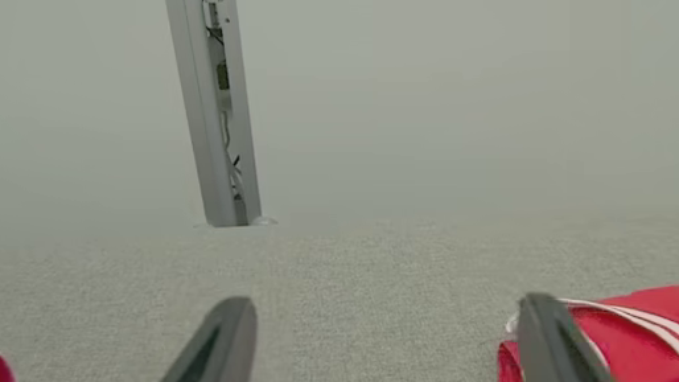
Let me know the depth of the surface at column 371, row 156. In centimeters, please. Number only.
74.6
Estimate the true distance between the surface at column 577, row 191 and the surface at column 136, row 68. In centimeters, please. Number only.
51.5
From the camera, how far is the surface at column 238, row 81, in centimeters? Number only.
71.2
Give the depth of the surface at column 338, row 36 relative to the camera. In centimeters, please. Number only.
69.0
How distant is the surface at column 338, row 36 from the surface at column 371, row 156, in centimeters? Number only.
14.1
How long would a straight line from the surface at column 126, row 42 to the surface at column 238, row 81 be, in centimeters? Number only.
11.9
